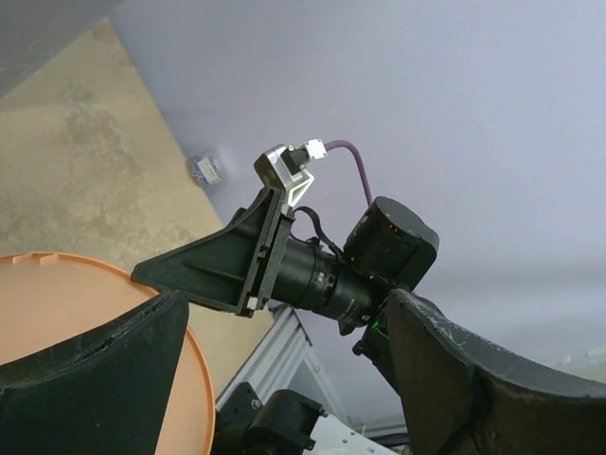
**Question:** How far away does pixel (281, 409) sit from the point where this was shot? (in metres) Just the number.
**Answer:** 0.469

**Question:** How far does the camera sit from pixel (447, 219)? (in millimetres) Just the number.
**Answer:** 635

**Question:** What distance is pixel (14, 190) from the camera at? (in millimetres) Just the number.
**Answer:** 432

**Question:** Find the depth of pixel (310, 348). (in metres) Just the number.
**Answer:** 0.793

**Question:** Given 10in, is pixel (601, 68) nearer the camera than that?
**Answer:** nope

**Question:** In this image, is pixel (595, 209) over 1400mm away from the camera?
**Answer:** nope

